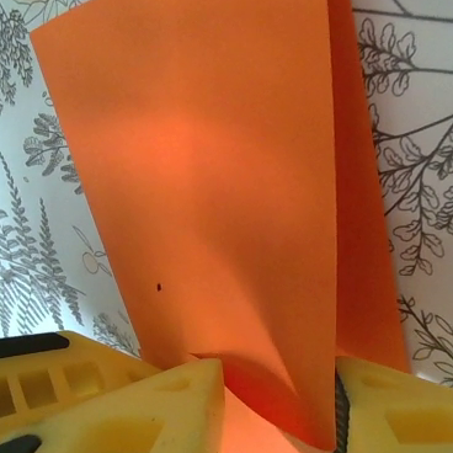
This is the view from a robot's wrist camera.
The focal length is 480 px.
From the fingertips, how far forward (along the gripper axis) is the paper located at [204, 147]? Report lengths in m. 0.034
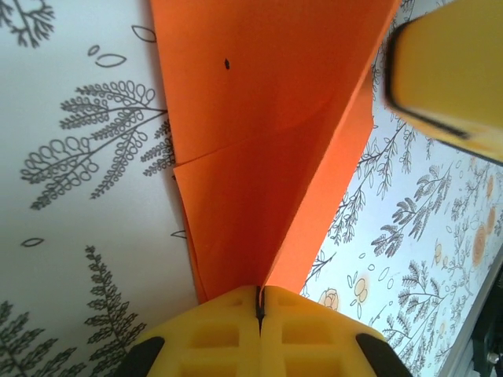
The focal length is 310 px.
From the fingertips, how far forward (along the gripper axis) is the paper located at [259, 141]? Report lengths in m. 0.018
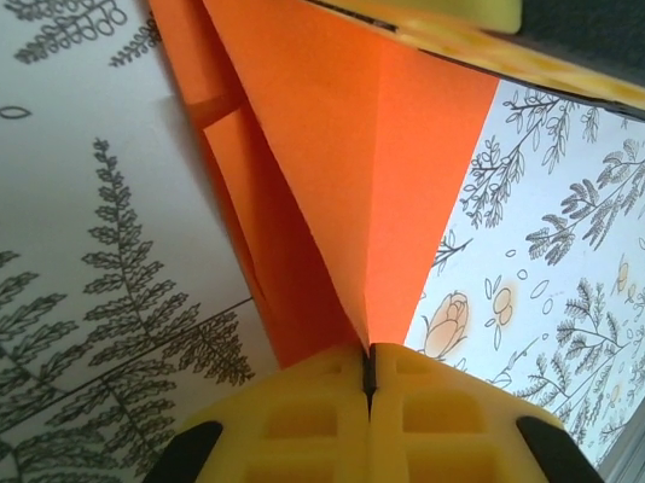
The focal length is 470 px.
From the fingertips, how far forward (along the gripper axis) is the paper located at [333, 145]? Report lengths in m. 0.011
